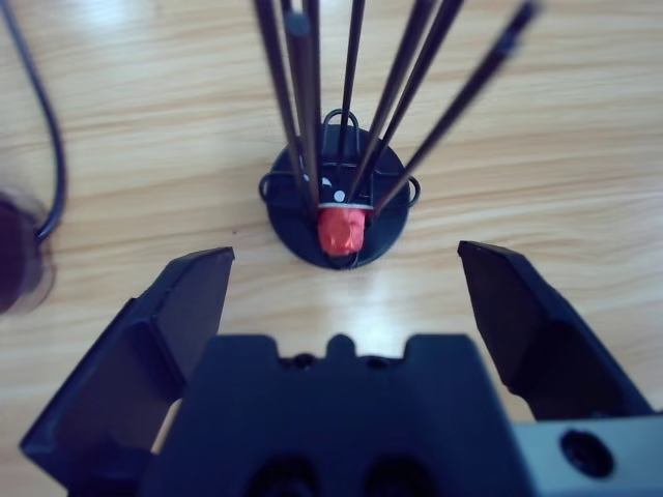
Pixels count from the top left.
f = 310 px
Question: The spot at pixel x=382, y=191 is how far from the camera? Roughly is fine.
Answer: It's roughly 24 centimeters from the lens.

Question: Okay, the spot at pixel x=128, y=415 versus the spot at pixel x=130, y=79: which one's closer to the camera?
Answer: The spot at pixel x=128, y=415 is the nearer one.

Question: Where along the depth axis is the spot at pixel x=632, y=67, counting from the camera? Roughly is fine.
Answer: Approximately 27 centimeters.

Question: I'd like to know the distance between the spot at pixel x=382, y=191 and the spot at pixel x=130, y=79. Roughly is fine.
Answer: Around 21 centimeters, point to point.

Question: The spot at pixel x=638, y=332 or the spot at pixel x=501, y=338, which one's closer?
Answer: The spot at pixel x=501, y=338 is in front.

Question: What depth would a depth sensor at the camera report for the spot at pixel x=115, y=92? Roughly is fine.
Answer: About 23 centimeters.

Question: Work out how far the spot at pixel x=128, y=415 is from the spot at pixel x=638, y=332. Roughly is fine.
Answer: Straight line: 36 centimeters.

Question: In three-dimensional space, how far apart are the spot at pixel x=632, y=67 and the spot at pixel x=501, y=338? Roughly is fine.
Answer: I get 34 centimeters.

